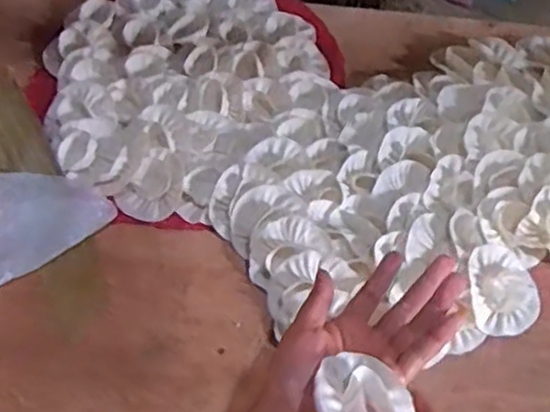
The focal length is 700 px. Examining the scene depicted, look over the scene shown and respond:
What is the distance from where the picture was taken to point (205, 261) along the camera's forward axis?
64.1 centimetres

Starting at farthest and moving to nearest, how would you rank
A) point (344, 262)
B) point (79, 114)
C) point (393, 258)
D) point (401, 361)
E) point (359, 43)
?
1. point (359, 43)
2. point (79, 114)
3. point (344, 262)
4. point (393, 258)
5. point (401, 361)

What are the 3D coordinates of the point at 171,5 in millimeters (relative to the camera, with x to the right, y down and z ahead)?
(-120, -227, 800)

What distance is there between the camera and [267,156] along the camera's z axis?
673mm

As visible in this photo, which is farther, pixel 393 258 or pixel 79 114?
pixel 79 114

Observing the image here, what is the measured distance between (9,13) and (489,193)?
56.9 centimetres

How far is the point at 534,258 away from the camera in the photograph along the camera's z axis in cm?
65.1

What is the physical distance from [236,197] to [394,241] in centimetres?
14.9

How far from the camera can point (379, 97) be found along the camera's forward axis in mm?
732

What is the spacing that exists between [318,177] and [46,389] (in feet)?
1.008

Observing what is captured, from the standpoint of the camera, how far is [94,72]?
0.728 meters

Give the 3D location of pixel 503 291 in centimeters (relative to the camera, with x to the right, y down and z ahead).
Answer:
(19.7, 7.5, 62.2)

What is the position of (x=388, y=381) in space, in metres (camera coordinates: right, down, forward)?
(0.070, 0.111, 0.440)

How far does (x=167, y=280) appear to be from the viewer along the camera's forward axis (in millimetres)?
626

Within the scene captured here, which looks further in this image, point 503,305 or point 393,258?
point 503,305

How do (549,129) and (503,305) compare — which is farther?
(549,129)

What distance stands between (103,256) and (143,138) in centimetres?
12.4

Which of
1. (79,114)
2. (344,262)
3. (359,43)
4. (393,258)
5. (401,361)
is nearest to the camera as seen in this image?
(401,361)

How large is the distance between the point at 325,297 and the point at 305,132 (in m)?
0.250

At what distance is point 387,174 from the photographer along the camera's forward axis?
0.667 meters

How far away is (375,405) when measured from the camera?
1.415ft

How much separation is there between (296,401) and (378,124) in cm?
34.2

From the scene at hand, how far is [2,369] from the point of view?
1.848ft
